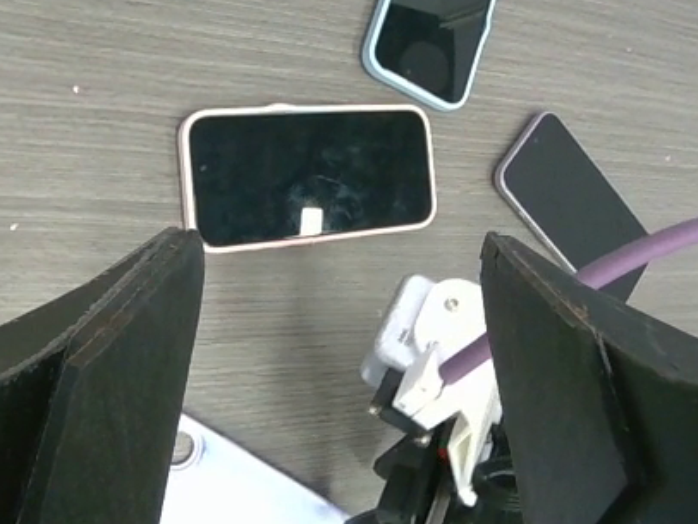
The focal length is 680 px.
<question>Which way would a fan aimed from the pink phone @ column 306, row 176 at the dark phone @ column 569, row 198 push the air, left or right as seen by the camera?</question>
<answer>right</answer>
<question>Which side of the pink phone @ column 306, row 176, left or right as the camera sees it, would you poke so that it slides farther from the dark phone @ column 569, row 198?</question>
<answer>right</answer>
